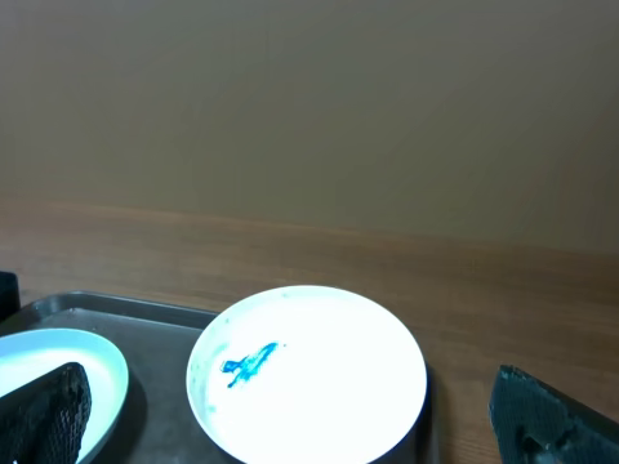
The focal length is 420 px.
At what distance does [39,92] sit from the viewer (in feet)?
2.192

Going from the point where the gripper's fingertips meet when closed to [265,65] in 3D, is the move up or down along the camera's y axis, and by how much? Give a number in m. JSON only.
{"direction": "up", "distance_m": 0.263}

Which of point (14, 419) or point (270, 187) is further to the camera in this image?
point (270, 187)

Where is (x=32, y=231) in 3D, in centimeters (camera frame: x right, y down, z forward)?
(-43.3, -0.1, 63.1)

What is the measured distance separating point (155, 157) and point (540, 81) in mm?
554

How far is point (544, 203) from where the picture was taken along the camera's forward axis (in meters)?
0.562

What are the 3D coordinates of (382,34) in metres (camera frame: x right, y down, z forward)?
(0.090, -0.246, 0.521)

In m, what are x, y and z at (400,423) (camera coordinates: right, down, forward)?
(0.060, 0.128, 0.282)

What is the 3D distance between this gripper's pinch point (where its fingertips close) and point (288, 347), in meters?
0.277

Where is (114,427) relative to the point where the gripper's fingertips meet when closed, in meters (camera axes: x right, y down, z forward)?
(-0.130, 0.100, 0.186)

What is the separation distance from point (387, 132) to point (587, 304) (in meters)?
0.308

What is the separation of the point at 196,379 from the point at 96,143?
52.8 cm

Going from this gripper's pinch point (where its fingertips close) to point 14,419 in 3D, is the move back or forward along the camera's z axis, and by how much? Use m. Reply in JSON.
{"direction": "back", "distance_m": 0.027}

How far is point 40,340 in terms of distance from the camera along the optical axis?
1.190 ft

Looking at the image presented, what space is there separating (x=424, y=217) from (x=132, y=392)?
1.448 ft

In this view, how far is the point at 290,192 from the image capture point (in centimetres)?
64.0

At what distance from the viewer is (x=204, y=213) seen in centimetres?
69.2

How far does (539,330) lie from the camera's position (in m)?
0.420

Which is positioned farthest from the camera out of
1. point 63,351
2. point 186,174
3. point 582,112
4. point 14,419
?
point 186,174

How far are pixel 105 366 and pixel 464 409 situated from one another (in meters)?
0.292

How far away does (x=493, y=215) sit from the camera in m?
0.585

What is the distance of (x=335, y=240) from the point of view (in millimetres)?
606

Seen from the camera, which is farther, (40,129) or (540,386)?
(40,129)

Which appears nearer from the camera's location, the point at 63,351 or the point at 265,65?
the point at 63,351

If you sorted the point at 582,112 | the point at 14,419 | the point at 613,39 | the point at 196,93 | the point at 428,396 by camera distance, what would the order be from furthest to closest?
the point at 196,93, the point at 582,112, the point at 613,39, the point at 428,396, the point at 14,419

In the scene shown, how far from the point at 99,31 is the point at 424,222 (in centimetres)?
55.4

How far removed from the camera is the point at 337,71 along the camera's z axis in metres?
0.551
